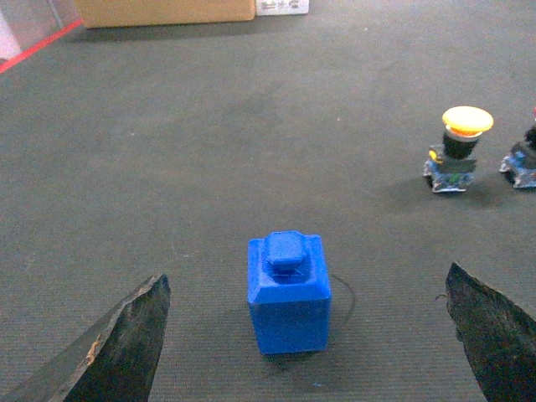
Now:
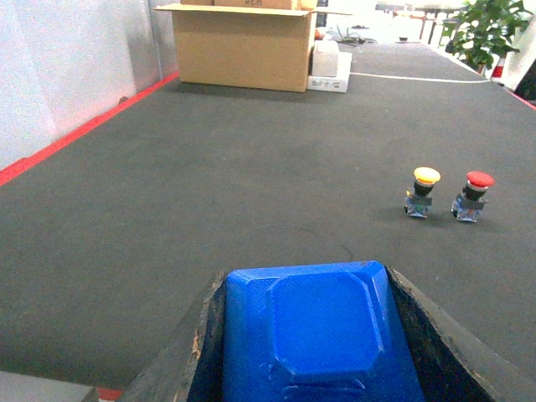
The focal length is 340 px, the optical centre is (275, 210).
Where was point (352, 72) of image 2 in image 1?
out of view
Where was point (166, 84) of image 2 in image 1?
[65, 34]
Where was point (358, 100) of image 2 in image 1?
[324, 21]
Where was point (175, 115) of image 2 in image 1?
[69, 75]
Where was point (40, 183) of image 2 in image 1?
out of view
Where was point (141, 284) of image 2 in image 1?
out of view
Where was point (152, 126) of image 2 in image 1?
[31, 96]
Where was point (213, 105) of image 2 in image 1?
[126, 55]
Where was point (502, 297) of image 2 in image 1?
out of view
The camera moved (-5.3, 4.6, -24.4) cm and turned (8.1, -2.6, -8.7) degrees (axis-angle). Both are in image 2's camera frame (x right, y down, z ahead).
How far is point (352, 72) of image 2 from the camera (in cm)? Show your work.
Match in image 1: out of view, so can't triangulate
Depth by eye: about 148.7 cm
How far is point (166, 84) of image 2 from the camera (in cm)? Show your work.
Match in image 1: (65, 34)
Lens distortion: small
With the camera's turn undone = (65, 34) rotated by (-8.1, 2.6, 8.7) degrees = (121, 69)
Shift in x = 121 - 166 = -45 px
Pixels from centre = 121 - 275 = -154 px
Depth = (focal length * move right - pixels from centre * move ahead) / shift = (340 * (-5.3) - (-154) * (-24.4)) / (-45) = (-1802 - 3757.6) / (-45) = -5559.6 / (-45) = 123.5 cm
